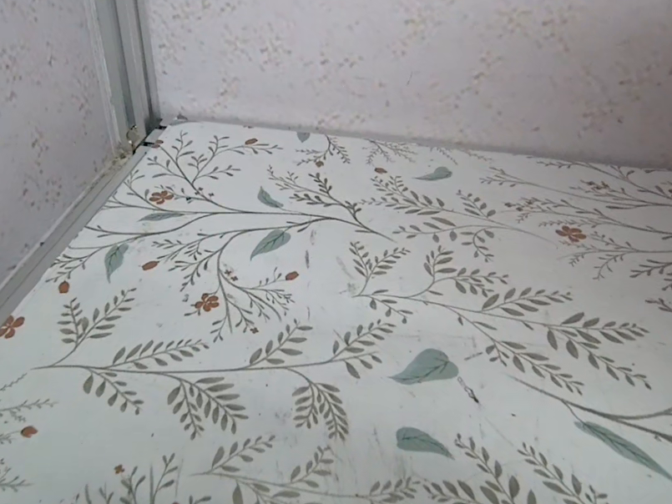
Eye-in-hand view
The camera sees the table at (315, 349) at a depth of 28 centimetres.
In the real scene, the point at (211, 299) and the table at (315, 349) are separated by 6 centimetres, point to point.
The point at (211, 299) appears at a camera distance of 30 centimetres.
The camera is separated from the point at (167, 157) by 42 centimetres.
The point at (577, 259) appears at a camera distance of 35 centimetres.
